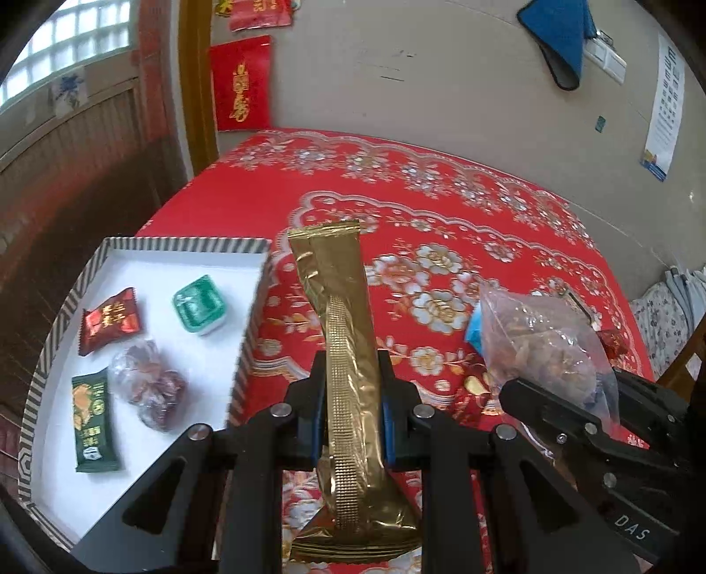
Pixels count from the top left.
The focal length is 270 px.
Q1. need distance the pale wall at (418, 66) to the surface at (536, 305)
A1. 59.4 cm

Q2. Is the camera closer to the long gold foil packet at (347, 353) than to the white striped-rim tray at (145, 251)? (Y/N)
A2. Y

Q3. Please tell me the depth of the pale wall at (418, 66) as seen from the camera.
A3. 42.3 cm

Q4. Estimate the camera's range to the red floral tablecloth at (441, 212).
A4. 37.5 cm

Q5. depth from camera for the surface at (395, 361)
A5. 21.7 cm

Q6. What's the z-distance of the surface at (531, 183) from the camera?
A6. 55.1 cm

